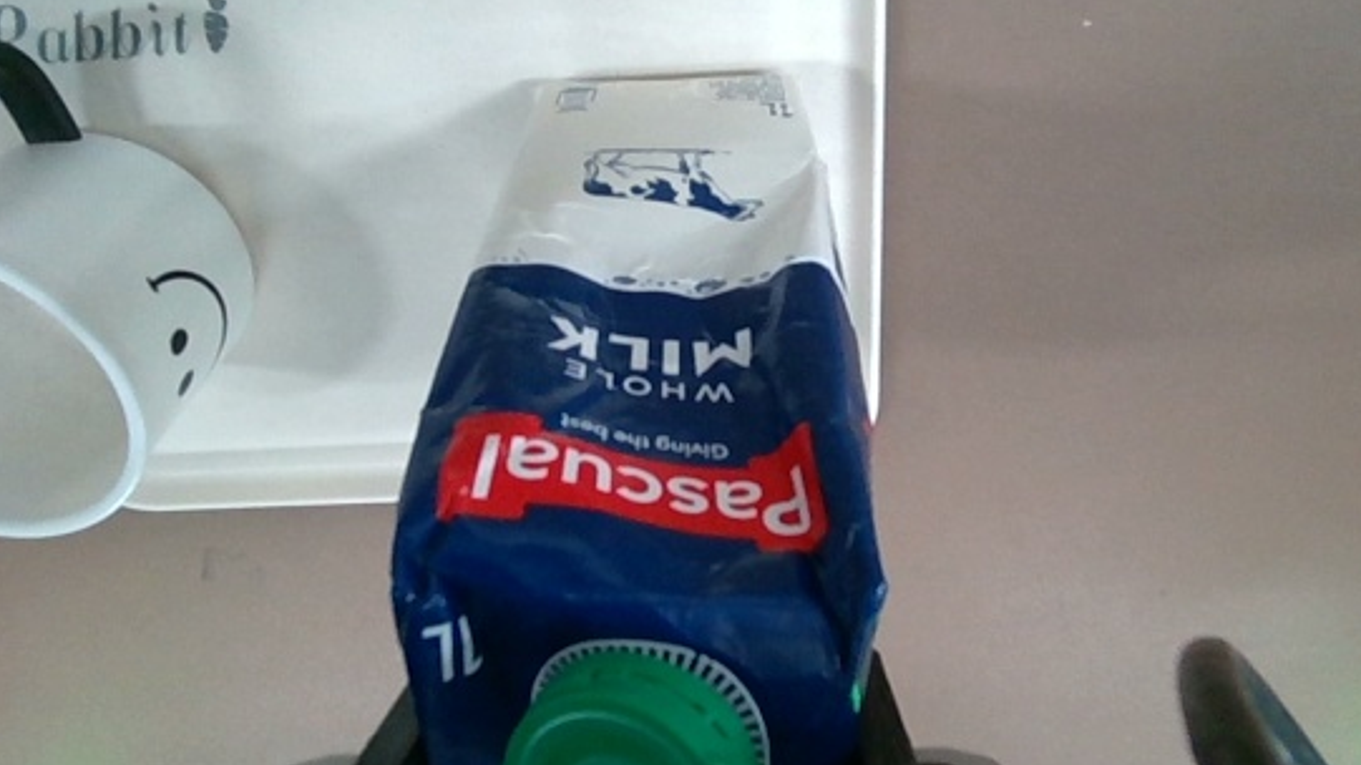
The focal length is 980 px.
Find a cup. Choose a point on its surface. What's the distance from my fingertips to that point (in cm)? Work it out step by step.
Where the fingertips would meet: at (651, 690), depth ≈ 16.4 cm
Cup: at (81, 280), depth ≈ 24.7 cm
Ahead = object depth - fingertip depth = 24.7 - 16.4 = 8.3 cm
Right of the fingertips ≈ -15.2 cm
Down from the fingertips ≈ -7.4 cm
Total distance = √(ahead² + right² + down²) = √(8.3² + (-15.2)² + (-7.4)²) = 18.8 cm
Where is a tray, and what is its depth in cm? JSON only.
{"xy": [320, 23], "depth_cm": 28.5}
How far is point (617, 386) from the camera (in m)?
0.152
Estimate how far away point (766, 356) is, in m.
0.160
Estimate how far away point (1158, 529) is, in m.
0.387
